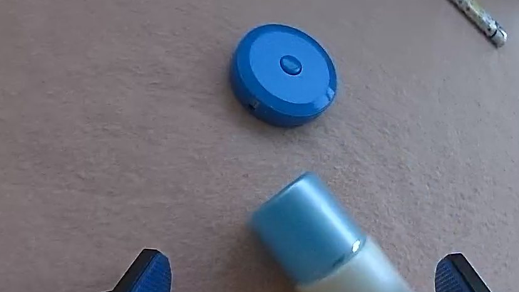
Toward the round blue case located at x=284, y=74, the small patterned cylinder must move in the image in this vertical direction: down.
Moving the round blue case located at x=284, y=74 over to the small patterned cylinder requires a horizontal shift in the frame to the right.
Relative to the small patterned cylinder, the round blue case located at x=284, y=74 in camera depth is closer.
